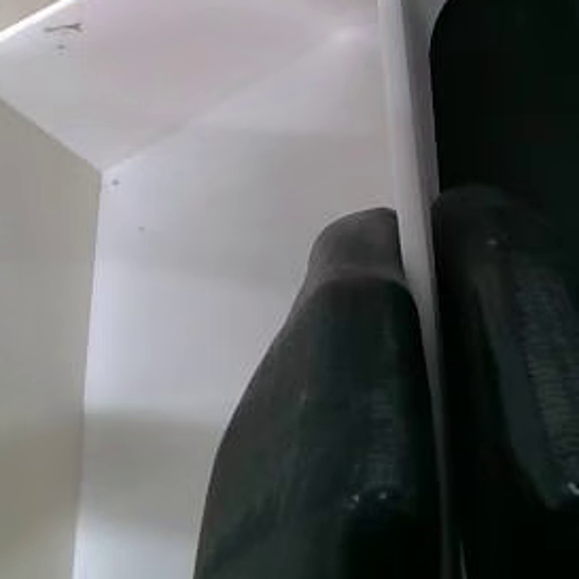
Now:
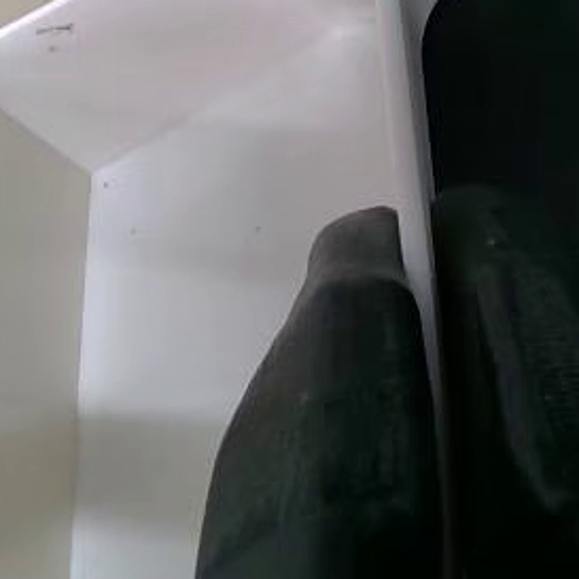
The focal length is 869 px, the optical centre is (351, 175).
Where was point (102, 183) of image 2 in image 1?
[111, 182]
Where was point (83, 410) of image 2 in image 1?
[89, 407]
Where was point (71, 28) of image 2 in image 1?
[79, 27]
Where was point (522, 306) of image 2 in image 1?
on the gripper
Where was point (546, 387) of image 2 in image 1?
on the gripper
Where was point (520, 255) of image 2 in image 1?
on the gripper
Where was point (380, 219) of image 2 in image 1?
on the gripper
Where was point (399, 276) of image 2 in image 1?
on the gripper
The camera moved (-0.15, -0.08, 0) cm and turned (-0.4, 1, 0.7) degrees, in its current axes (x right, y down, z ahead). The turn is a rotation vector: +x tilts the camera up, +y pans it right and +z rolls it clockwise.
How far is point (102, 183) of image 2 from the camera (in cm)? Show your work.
Same point in image 1: (111, 182)
Lens distortion: small
Corrected for the turn = (111, 182) rotated by (0.4, -1, -0.7) degrees = (95, 179)
Shift in x = 95 - 102 = -7 px, too small to triangulate
Depth by eye ≈ 14.7 cm
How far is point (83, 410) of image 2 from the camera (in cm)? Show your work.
Same point in image 1: (89, 407)
Lens distortion: small
Corrected for the turn = (89, 407) rotated by (0.4, -1, -0.7) degrees = (76, 405)
Shift in x = 76 - 83 = -7 px, too small to triangulate
Depth by eye ≈ 11.6 cm
